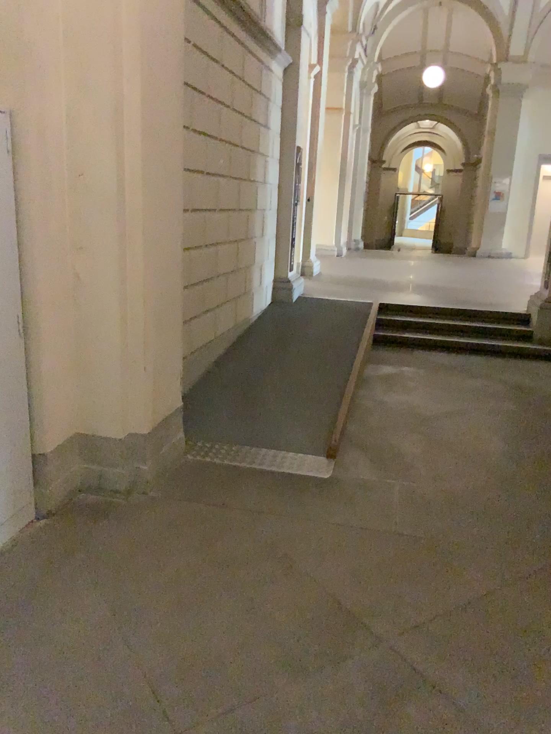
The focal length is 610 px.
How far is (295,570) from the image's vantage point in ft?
8.83

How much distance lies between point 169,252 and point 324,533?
5.43 ft

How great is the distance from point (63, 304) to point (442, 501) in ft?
7.46

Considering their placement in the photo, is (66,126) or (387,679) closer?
(387,679)

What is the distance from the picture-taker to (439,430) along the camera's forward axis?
4.48 metres

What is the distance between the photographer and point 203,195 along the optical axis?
15.6ft

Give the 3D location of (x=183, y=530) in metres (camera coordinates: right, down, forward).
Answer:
(-0.44, 0.84, 2.97)

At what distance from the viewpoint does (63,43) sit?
2707 millimetres

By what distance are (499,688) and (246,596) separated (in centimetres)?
99

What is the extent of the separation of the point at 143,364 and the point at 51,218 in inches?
34.6

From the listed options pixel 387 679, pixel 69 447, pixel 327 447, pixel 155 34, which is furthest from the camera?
pixel 327 447

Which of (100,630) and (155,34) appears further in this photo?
(155,34)

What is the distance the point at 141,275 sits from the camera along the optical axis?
313 centimetres

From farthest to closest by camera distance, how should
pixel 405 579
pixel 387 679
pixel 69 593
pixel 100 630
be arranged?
pixel 405 579 > pixel 69 593 > pixel 100 630 > pixel 387 679

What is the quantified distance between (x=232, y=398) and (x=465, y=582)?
2.38 metres

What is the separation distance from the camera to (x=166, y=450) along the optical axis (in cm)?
370

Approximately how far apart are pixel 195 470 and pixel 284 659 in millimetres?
1631

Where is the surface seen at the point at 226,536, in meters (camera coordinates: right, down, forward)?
(-0.23, 0.86, 2.95)

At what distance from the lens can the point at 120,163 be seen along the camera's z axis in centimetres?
290

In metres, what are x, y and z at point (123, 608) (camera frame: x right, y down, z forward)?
(-0.59, 0.97, 2.38)

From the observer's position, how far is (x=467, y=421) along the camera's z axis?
470 cm

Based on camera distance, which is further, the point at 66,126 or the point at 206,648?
the point at 66,126

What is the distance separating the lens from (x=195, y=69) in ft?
14.5
